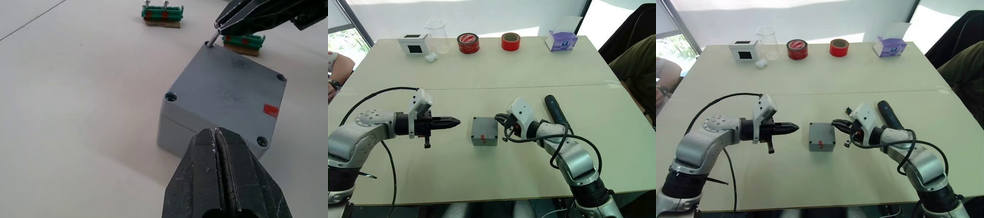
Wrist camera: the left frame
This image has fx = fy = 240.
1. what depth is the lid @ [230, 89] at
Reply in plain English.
The camera is 6.6 inches from the lid @ [230, 89].
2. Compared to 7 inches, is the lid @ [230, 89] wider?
No.
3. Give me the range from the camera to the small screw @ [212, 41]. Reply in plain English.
I'd estimate 7.4 inches.
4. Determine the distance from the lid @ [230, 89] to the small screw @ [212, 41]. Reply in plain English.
roughly 1.8 inches
